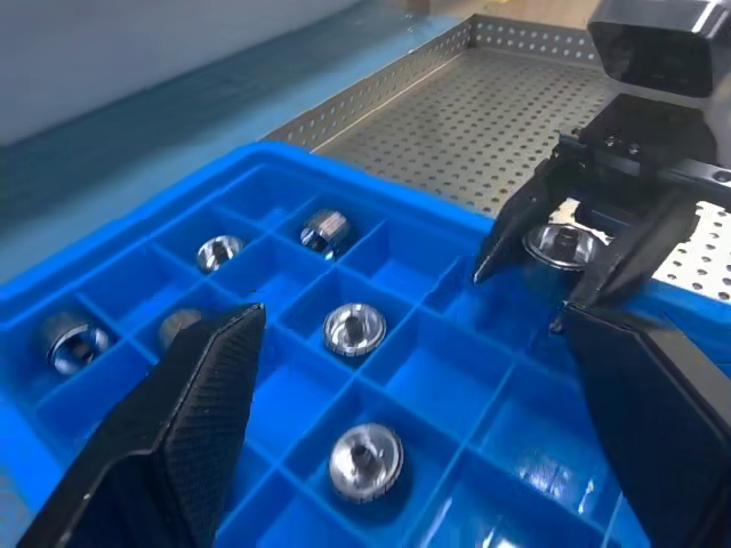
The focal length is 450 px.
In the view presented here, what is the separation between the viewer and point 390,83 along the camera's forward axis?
513 millimetres

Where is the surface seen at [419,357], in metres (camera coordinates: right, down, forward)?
(0.030, 0.045, 0.249)

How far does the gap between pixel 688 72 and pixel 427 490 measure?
197 mm

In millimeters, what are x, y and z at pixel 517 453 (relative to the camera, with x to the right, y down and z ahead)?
(69, 80, 203)

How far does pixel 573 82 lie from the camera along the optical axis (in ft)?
1.671

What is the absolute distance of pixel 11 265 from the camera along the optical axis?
0.350 meters

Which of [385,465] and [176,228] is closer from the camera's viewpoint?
[385,465]

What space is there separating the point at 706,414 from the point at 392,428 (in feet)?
0.540

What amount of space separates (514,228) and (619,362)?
12.9 cm

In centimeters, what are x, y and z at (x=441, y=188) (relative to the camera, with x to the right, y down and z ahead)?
(6.5, -7.6, 38.5)

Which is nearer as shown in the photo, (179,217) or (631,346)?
(631,346)

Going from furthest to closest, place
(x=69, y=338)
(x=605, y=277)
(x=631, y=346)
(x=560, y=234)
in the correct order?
(x=69, y=338) → (x=560, y=234) → (x=605, y=277) → (x=631, y=346)

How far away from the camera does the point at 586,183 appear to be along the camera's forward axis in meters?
0.208

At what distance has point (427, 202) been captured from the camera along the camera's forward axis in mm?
271

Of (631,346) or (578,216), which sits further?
(578,216)

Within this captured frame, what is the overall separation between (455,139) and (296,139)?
0.156 metres

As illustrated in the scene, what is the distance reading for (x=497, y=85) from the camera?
1.724 feet

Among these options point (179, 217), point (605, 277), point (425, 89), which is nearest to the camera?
point (605, 277)

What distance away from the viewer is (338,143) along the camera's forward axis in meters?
0.460

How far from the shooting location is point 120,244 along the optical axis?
26.4 centimetres

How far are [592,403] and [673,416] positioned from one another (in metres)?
0.023

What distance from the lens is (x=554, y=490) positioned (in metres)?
0.191

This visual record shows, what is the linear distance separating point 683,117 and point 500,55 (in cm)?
46.7
